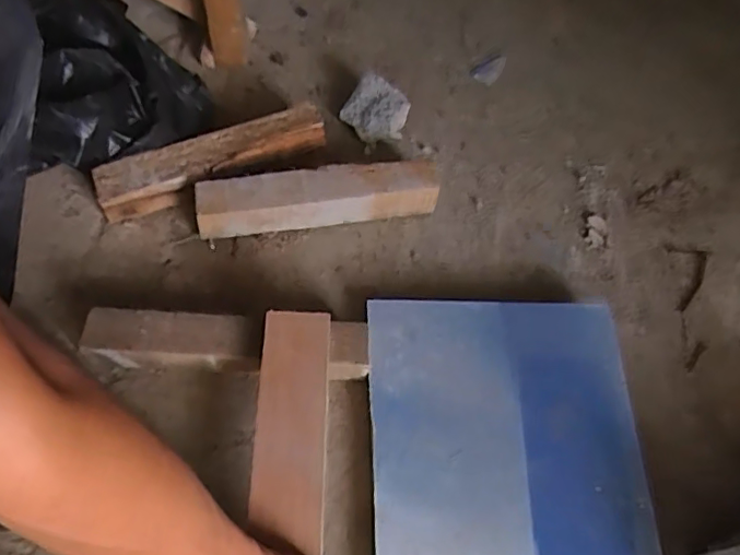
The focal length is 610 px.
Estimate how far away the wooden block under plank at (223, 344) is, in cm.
55.0
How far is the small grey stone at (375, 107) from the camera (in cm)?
67.8
